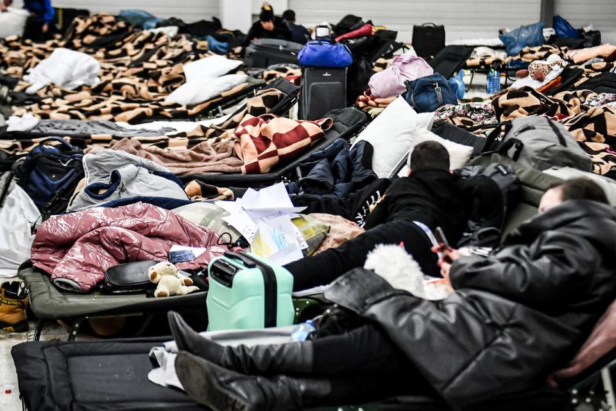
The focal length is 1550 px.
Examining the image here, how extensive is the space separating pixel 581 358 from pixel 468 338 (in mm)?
374

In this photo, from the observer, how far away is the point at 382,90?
13117mm

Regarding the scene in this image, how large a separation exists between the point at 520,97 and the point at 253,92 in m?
5.67

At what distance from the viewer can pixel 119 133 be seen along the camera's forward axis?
1302cm

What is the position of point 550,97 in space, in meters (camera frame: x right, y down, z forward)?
(1.79, -0.79, 11.36)

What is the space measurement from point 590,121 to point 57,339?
377cm

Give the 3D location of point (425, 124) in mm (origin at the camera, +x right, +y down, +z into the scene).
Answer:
(729, -501, 9617)

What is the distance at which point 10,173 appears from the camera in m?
11.3

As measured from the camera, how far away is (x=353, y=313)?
5047 mm

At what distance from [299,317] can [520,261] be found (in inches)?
59.9

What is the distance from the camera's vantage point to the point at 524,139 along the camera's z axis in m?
7.54

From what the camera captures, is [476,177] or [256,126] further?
[256,126]

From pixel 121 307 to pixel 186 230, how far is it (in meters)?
1.42

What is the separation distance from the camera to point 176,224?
25.6 ft

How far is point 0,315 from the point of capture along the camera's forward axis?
7492 millimetres

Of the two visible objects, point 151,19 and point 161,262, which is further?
point 151,19

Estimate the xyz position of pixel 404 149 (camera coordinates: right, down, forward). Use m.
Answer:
(0.60, -0.35, 9.58)

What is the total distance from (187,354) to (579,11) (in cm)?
2116

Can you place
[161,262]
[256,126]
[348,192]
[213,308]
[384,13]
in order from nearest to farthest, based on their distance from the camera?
[213,308], [161,262], [348,192], [256,126], [384,13]

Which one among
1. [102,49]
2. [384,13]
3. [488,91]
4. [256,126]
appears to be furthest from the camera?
[384,13]

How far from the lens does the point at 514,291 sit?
4715 millimetres

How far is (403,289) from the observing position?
5238mm
